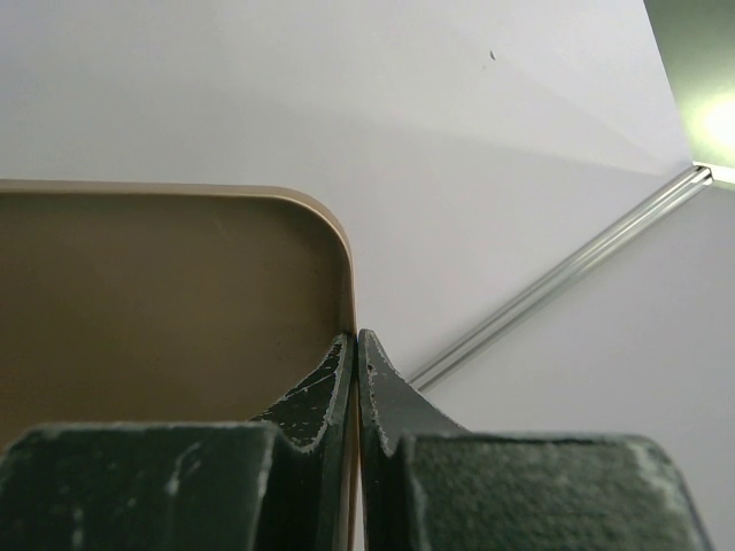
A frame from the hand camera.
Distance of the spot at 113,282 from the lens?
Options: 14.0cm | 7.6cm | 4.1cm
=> 14.0cm
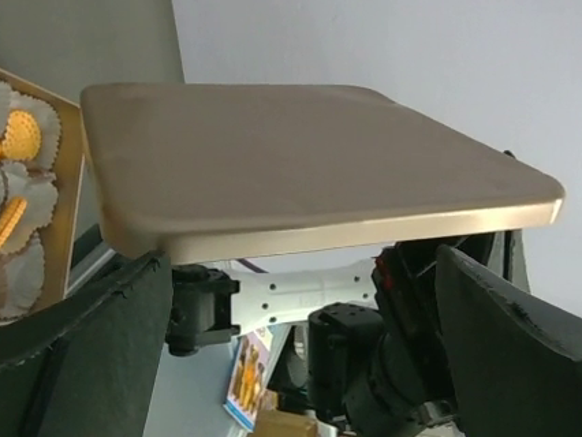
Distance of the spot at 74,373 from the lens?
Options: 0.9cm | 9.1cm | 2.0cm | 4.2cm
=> 9.1cm
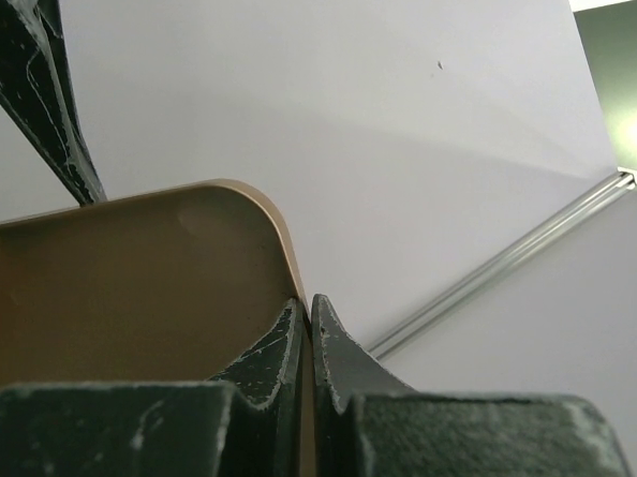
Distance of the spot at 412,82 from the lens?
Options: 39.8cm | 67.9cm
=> 67.9cm
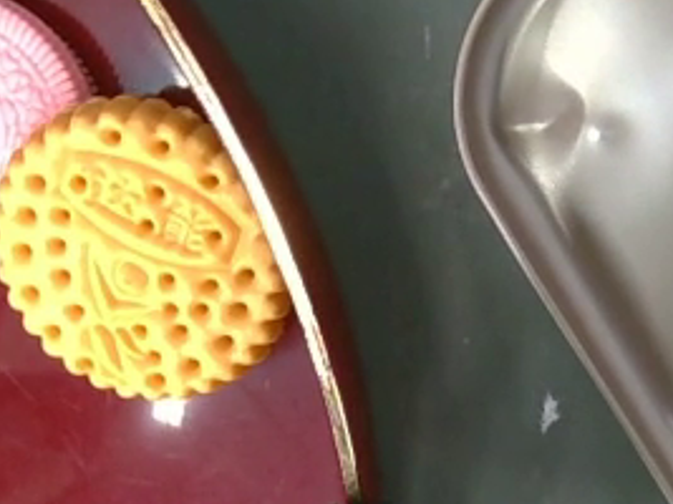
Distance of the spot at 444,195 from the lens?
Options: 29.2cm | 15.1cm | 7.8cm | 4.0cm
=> 15.1cm
